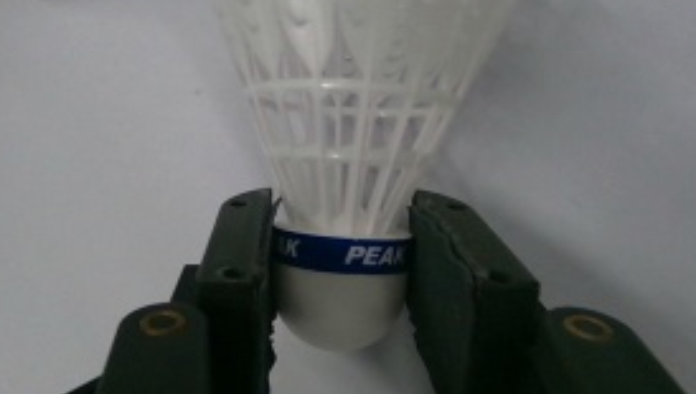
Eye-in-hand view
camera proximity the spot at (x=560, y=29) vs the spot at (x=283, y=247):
spot at (x=283, y=247)
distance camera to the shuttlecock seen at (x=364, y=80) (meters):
0.073
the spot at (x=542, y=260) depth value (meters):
0.111
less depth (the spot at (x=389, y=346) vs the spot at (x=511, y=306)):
spot at (x=511, y=306)
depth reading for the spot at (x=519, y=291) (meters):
0.069
